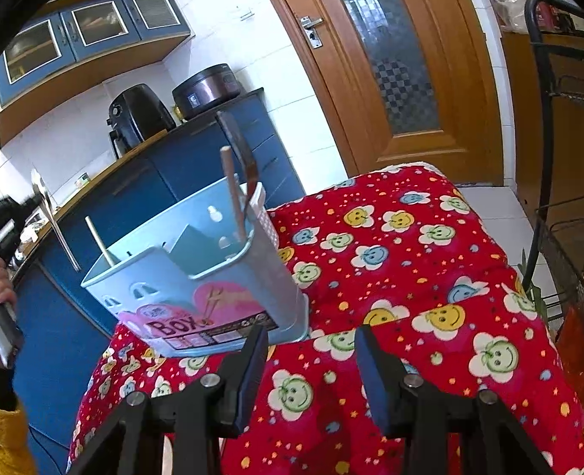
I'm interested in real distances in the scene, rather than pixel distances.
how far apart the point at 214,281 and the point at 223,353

94 mm

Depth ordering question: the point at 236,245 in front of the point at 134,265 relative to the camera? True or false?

false

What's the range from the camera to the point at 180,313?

191 mm

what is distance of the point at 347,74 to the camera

1048 mm

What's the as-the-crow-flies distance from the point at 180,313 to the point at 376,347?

160 mm

